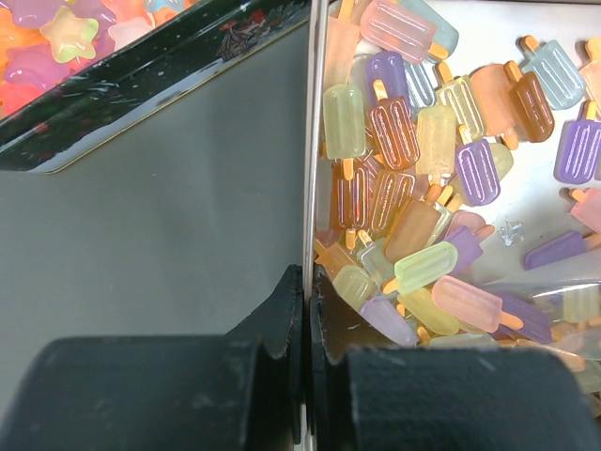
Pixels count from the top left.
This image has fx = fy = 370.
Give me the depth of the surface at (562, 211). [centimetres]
16 cm
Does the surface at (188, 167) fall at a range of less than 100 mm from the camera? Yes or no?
no
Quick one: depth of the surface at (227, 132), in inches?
6 in
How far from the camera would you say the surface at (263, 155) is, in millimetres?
167 mm
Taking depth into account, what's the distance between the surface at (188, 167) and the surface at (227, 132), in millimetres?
24 mm
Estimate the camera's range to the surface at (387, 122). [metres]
0.15 m
